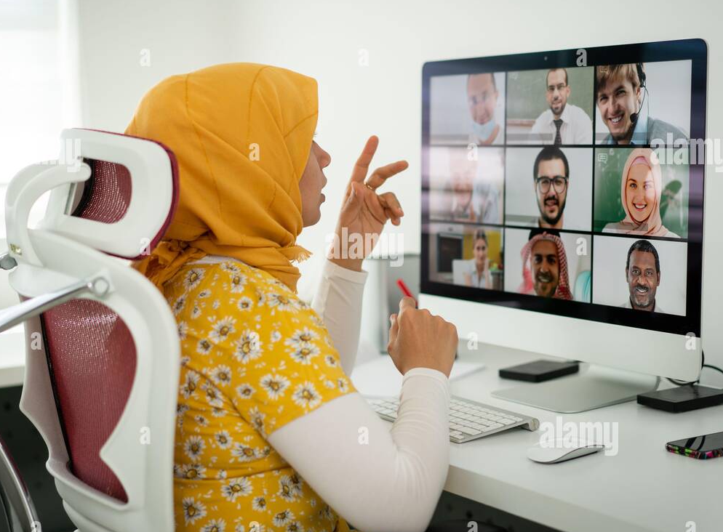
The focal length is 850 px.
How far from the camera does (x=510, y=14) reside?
1.87 m

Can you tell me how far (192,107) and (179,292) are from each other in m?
0.23

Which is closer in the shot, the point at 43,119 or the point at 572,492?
the point at 572,492

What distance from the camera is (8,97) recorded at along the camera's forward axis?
2513mm

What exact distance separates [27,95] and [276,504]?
194 centimetres

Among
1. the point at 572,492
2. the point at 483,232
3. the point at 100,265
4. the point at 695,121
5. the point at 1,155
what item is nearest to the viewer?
the point at 100,265

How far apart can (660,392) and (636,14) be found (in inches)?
28.3

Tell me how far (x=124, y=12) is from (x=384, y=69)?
3.09 ft

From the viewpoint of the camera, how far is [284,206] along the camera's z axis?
3.77 ft

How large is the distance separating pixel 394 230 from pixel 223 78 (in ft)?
3.86

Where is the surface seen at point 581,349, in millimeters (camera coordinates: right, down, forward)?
(361, 137, 1393)

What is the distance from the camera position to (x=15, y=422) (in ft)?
7.81

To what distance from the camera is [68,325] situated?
0.97 meters

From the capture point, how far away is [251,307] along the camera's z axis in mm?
1001

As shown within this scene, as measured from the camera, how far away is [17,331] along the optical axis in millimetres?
2239

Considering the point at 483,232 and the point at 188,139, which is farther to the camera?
the point at 483,232

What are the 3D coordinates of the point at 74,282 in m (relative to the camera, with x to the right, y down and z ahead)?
(-0.29, 0.02, 0.85)

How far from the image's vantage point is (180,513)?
101 cm

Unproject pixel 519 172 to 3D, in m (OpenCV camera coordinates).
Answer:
(0.27, -0.16, 1.46)

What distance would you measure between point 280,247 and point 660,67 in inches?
24.0

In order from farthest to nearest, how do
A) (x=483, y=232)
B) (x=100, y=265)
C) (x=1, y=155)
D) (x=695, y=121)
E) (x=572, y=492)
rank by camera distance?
(x=1, y=155) → (x=483, y=232) → (x=695, y=121) → (x=572, y=492) → (x=100, y=265)

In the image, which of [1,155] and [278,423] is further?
[1,155]

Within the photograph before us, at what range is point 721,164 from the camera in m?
1.50
